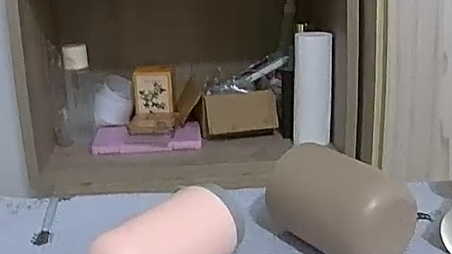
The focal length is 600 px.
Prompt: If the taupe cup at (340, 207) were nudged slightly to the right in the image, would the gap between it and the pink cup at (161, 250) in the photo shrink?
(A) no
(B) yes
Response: (A)

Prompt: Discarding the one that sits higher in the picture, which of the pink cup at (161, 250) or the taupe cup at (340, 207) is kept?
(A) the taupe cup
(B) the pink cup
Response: (B)

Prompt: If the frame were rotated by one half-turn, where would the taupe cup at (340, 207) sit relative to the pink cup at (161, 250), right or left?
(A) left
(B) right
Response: (A)

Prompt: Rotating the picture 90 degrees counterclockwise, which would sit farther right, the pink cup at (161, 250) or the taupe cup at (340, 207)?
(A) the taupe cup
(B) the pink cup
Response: (B)

